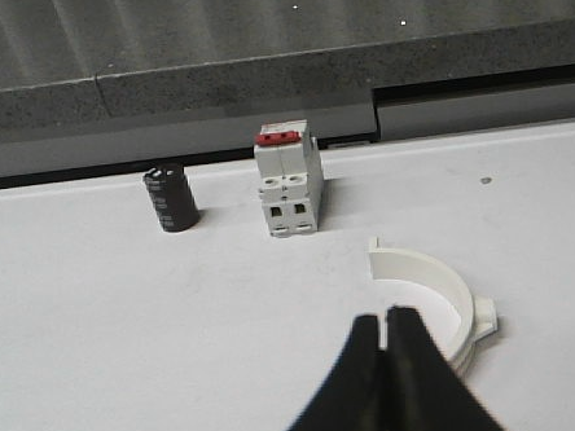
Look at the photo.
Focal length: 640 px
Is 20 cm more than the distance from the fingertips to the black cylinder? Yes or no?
No.
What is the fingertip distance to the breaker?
35.0 cm.
